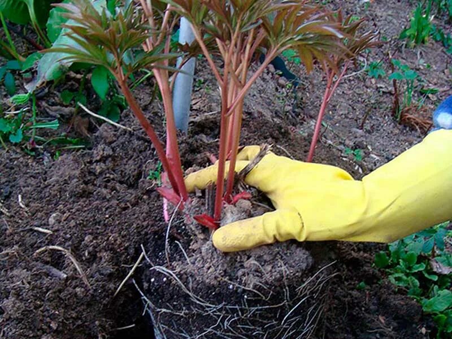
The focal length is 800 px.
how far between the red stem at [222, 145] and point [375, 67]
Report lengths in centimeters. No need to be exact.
67 cm
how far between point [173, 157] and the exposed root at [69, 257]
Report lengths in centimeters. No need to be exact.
17 cm
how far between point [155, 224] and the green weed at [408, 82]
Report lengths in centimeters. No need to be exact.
67 cm
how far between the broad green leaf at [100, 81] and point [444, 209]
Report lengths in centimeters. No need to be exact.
45 cm
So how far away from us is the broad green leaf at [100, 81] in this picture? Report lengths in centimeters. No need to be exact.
100 cm
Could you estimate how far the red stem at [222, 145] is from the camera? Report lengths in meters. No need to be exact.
0.81 m
